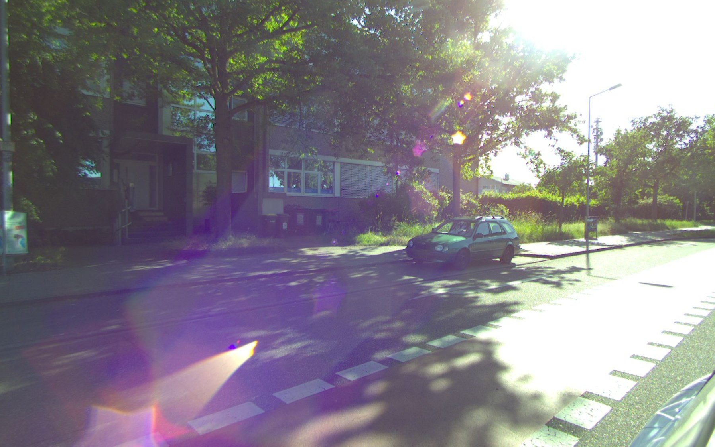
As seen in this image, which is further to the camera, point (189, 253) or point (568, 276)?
point (189, 253)

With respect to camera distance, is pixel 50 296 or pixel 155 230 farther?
pixel 155 230

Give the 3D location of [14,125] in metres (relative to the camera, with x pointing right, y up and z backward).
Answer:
(-8.64, 2.37, -9.79)

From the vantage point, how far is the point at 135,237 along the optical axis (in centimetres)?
1435

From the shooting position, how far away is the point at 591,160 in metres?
26.4

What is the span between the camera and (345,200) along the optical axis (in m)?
25.3

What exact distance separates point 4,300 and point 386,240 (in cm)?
1179

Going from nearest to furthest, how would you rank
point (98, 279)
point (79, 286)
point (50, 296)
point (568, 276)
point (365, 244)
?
point (50, 296) → point (79, 286) → point (98, 279) → point (568, 276) → point (365, 244)

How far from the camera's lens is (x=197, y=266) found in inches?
365

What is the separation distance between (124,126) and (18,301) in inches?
535

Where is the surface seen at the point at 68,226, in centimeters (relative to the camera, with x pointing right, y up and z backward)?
(-1179, -10, -1599)

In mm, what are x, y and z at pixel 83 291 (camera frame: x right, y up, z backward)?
(-4627, -1106, -6640)

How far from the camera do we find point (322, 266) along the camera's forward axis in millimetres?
9990

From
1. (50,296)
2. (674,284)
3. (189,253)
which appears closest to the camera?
(50,296)

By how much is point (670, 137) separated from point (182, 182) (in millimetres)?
45851

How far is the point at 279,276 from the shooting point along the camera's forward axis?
884cm

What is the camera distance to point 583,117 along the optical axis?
18.9 m

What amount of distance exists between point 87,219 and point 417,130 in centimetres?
1415

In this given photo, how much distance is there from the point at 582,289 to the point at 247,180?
687 inches

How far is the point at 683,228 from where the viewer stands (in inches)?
1286

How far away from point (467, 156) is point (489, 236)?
9.56 meters

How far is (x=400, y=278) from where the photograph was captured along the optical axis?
9.15 meters

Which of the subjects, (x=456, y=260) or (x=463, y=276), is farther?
(x=456, y=260)
